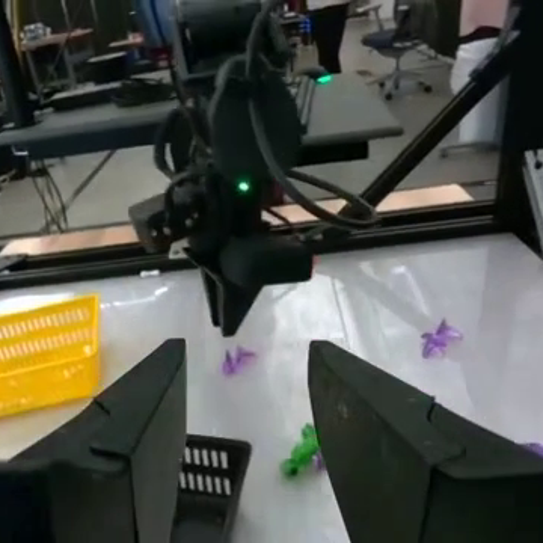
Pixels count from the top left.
Prompt: How much approach distance remains between the fingertips and the black basket at pixel (216, 459)?
1. 182 mm
2. 343 mm
Response: 1

Prompt: Q: lateral offset of the black basket at pixel (216, 459) from the end effector's fingertips.
Response: 3 mm left.

Prompt: The black basket at pixel (216, 459) relative to the end effector axis, up/down, as seen from the wrist camera?
1. 183 mm up
2. 183 mm down
Response: 2

